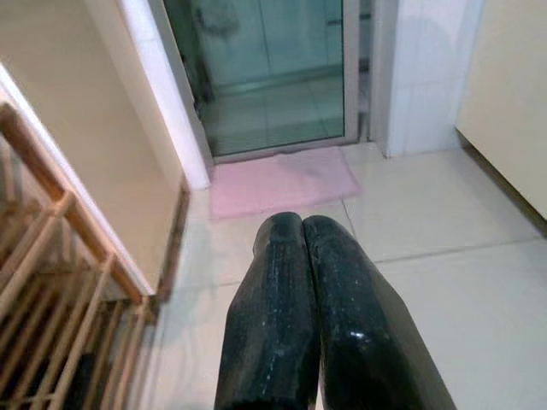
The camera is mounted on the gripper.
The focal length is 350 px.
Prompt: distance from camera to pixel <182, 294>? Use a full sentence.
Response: The estimated depth of pixel <182, 294> from the camera is 0.951 meters.

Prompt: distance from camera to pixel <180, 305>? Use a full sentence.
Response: The estimated depth of pixel <180, 305> from the camera is 0.926 meters.

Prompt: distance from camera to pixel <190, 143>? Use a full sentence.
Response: The estimated depth of pixel <190, 143> from the camera is 1.156 meters.

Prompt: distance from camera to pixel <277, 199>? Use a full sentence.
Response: The estimated depth of pixel <277, 199> from the camera is 1.165 meters.

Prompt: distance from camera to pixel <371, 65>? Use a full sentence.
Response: The estimated depth of pixel <371, 65> from the camera is 1.147 meters.

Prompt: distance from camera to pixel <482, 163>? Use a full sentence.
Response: The estimated depth of pixel <482, 163> from the camera is 1.129 meters.

